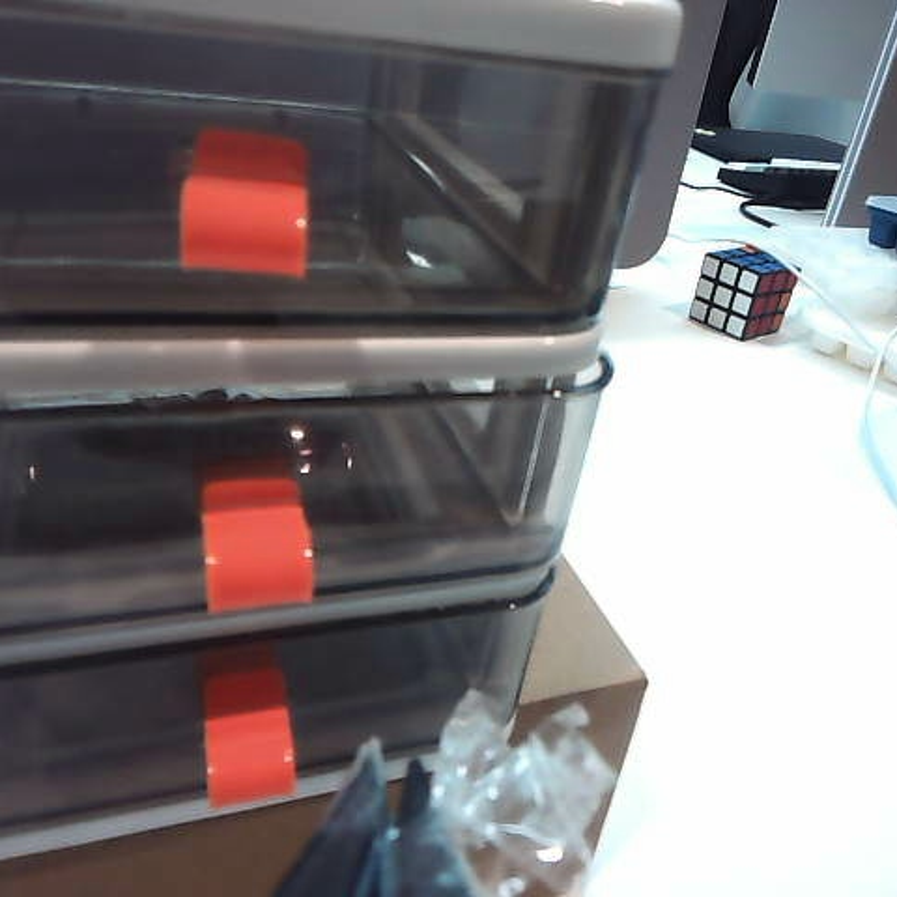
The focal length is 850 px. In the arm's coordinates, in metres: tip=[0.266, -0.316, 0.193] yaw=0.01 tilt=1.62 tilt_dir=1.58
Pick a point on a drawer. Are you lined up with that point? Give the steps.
Drawer: pixel (238, 430)
Spot straight below the gripper: below the image
Error right in the image ~ -0.033 m
Error up in the image ~ 0.061 m
Image right, in the arm's axes = (cos(yaw), sin(yaw)) = (cos(0.01), sin(0.01)) = (1.000, 0.010)
Image up, in the arm's axes = (-sin(yaw), cos(yaw)) = (-0.010, 1.000)
Move = error right * image right + error up * image up = -0.033 * (1.000, 0.010) + 0.061 * (-0.010, 1.000) = (-0.034, 0.061) m
Target = tip + move = (0.266, -0.316) + (-0.034, 0.061) = (0.232, -0.255) m
Distance to move = sqrt((-0.034)**2 + 0.061**2) = 0.070 m
Lined up (within 0.02 m)? 0.070 >= 0.02, so no
